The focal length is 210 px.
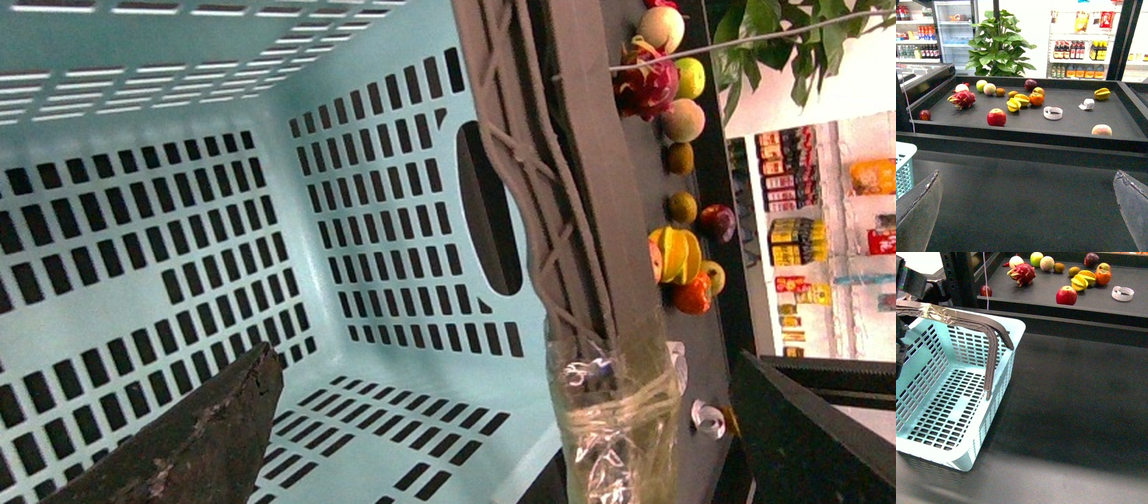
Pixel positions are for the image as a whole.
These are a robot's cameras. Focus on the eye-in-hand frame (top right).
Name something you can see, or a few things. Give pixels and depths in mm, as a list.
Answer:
- fruit tray (1068, 126): 1031 mm

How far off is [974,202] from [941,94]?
34.97 inches

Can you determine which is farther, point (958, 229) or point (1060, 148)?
point (1060, 148)

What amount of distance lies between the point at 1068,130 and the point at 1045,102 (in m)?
0.34

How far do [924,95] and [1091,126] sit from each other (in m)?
0.96

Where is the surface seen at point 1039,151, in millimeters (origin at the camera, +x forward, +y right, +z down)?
(771, 61, 93)

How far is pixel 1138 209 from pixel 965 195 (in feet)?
2.05

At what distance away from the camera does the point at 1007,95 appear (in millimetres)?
1371

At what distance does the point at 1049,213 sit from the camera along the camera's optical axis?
598 mm

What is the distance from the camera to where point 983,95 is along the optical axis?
1.37 m

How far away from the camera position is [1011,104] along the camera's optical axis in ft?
3.81

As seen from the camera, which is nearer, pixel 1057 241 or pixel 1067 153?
pixel 1057 241

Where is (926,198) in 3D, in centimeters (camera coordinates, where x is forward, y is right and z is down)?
(7.8, -3.7, 2.8)

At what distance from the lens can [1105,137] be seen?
2.759 feet

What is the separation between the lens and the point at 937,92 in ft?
4.11

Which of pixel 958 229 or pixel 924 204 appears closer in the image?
pixel 924 204

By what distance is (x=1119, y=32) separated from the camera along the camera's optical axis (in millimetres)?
1651

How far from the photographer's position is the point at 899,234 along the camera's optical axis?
0.208 feet
